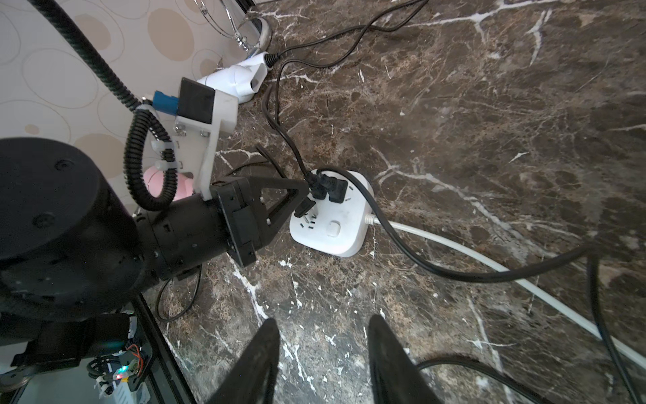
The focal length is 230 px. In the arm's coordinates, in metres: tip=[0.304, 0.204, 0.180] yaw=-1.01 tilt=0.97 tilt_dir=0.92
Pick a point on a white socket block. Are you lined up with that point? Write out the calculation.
White socket block: pixel (333, 228)
Going straight down, the gripper lands at: (398, 318)
Error right in the picture ≈ -0.057 m
Error up in the picture ≈ 0.089 m
Picture right, in the arm's axes = (cos(yaw), sin(yaw)) = (cos(-1.01), sin(-1.01)) = (0.532, -0.847)
Picture up, in the arm's axes = (-sin(yaw), cos(yaw)) = (0.847, 0.532)
Move = error right * picture right + error up * picture up = -0.057 * (0.532, -0.847) + 0.089 * (0.847, 0.532) = (0.045, 0.096) m
New position = tip + move = (0.304, 0.204) + (0.045, 0.096) = (0.349, 0.300) m
Length of the move = sqrt(0.045^2 + 0.096^2) = 0.106 m
Lined up (within 0.02 m)? 0.106 >= 0.02, so no
